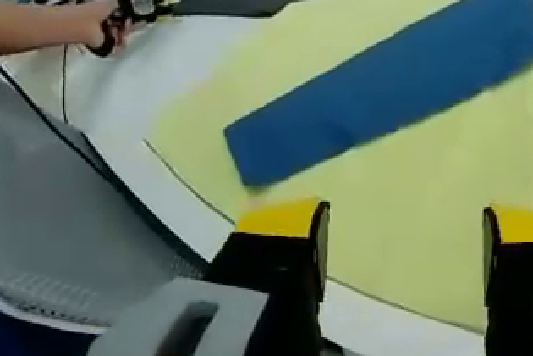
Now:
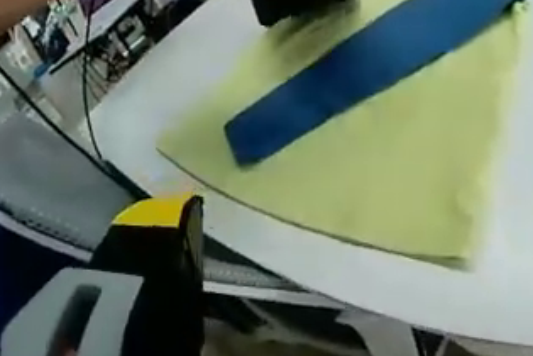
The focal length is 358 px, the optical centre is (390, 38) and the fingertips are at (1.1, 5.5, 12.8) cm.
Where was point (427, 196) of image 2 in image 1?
[461, 258]
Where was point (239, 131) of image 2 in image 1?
[243, 140]
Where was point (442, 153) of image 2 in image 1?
[476, 211]
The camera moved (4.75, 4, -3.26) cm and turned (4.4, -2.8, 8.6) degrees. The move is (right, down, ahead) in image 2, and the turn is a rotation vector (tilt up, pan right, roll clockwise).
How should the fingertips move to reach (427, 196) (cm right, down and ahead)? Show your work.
In image 1: (461, 258)
Lens distortion: too large to triangulate
Depth by eye ~ 19.9 cm
Right of the camera ~ 2.2 cm
Down from the camera ~ 9.4 cm
Offset = (right, down, depth) - fingertips = (2.2, 9.4, 19.9) - (1.1, 5.5, 12.8) = (1.1, 3.9, 7.1) cm
Between the fingers? no
